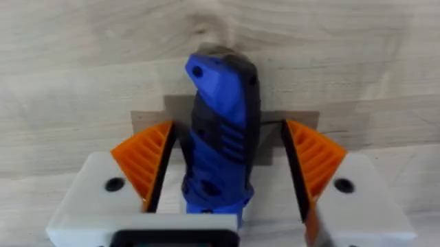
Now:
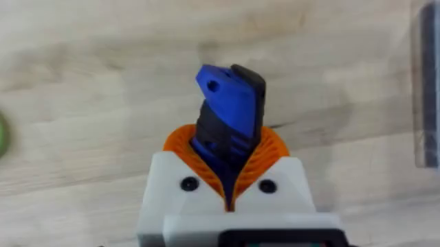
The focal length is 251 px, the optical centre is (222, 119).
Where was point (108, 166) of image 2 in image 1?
[20, 154]
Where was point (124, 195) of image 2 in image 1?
[55, 190]
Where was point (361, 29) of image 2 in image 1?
out of view
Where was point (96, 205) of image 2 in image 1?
[17, 199]
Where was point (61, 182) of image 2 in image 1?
out of view
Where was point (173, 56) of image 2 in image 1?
out of view
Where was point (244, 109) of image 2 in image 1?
moved
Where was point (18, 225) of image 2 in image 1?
out of view
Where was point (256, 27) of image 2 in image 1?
out of view
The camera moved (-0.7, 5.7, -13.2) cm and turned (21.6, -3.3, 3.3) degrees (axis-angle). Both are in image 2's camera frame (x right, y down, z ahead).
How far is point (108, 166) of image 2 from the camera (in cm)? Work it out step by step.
Match in image 1: (20, 154)
Lens distortion: small
Without the rotation = (20, 154) rotated by (-21.6, 3.3, -3.3) degrees = (22, 270)
Disparity in y = 270 - 166 = 104 px
Pixels from centre = 270 - 119 = 151 px
Depth = (focal length * move down - pixels from centre * move ahead) / disparity = (251 * 5.7 - 151 * (-13.2)) / 104 = (1430.7 - (-1993.2)) / 104 = 3423.9 / 104 = 32.9 cm
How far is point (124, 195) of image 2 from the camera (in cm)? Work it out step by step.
Match in image 1: (55, 190)
Lens distortion: small
Without the rotation = (55, 190) rotated by (-21.6, 3.3, -3.3) degrees = (51, 317)
Disparity in y = 317 - 195 = 122 px
Pixels from centre = 317 - 119 = 198 px
Depth = (focal length * move down - pixels from centre * move ahead) / disparity = (251 * 5.7 - 198 * (-13.2)) / 122 = (1430.7 - (-2613.6)) / 122 = 4044.3 / 122 = 33.1 cm
